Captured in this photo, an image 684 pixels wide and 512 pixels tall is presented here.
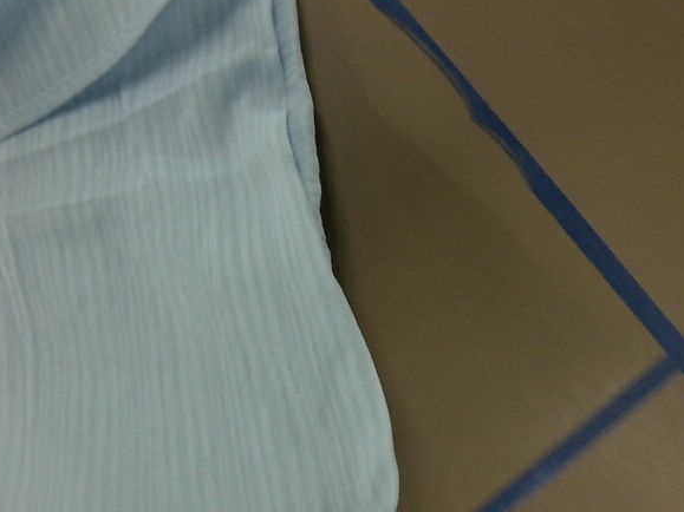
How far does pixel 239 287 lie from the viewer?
0.772 ft

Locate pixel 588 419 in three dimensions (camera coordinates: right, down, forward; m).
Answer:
(0.108, 0.072, 0.239)

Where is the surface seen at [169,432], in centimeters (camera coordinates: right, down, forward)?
(-7.4, 7.6, 23.5)

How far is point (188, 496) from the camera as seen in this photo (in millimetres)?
236

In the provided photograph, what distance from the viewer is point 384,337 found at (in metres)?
0.238

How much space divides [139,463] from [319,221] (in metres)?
0.130

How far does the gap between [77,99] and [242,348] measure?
0.128m

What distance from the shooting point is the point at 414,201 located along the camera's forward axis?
23.7 centimetres

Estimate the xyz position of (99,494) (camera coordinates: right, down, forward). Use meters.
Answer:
(-0.105, 0.103, 0.236)

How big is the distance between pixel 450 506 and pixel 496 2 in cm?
22.1

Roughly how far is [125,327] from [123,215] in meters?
0.048

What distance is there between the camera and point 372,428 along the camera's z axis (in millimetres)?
229

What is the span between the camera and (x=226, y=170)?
0.772ft

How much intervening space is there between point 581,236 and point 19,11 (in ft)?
0.854

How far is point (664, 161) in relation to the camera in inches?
9.37

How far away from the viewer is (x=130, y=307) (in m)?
0.235

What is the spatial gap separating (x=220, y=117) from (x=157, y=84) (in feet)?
0.099

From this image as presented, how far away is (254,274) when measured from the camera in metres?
0.235
